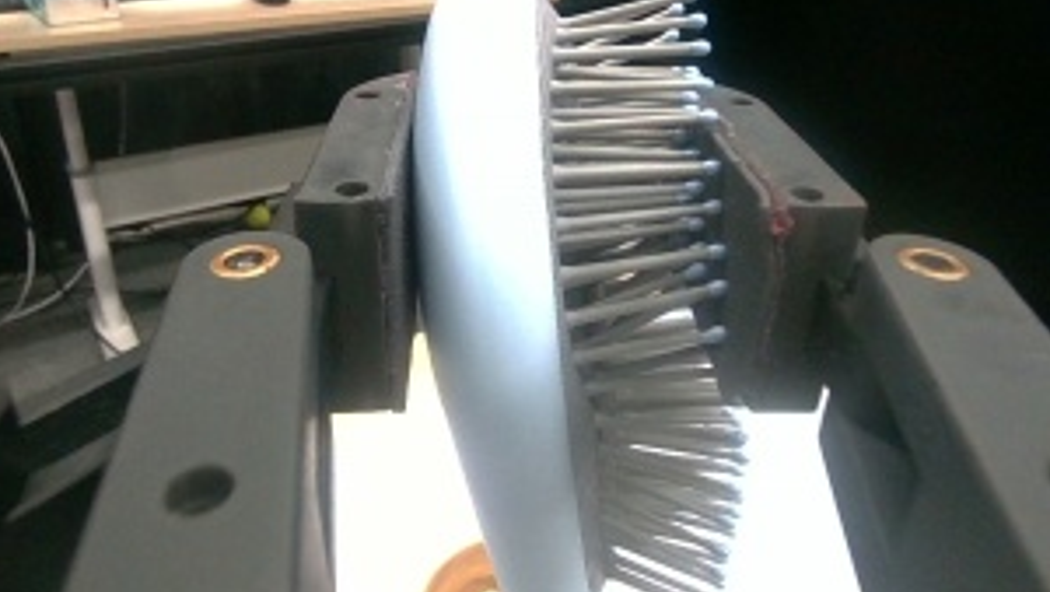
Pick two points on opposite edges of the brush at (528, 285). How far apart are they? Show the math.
True size ≈ 3.8 cm
Opposite edges: (420, 294), (717, 270)
Size in the image = √((717 − 420)² + (294 − 270)²) = 298 px
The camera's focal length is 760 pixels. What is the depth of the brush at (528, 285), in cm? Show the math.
Distance from the camera = focal length × true size / size in the image = 760 × 3.8 / 298 = 9.7 cm
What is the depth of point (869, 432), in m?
0.075
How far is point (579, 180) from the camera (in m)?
0.101
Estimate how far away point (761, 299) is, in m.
0.088
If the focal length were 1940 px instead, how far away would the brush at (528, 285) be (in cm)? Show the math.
Distance from the camera = focal length × true size / size in the image = 1940 × 3.8 / 298 = 24.7 cm
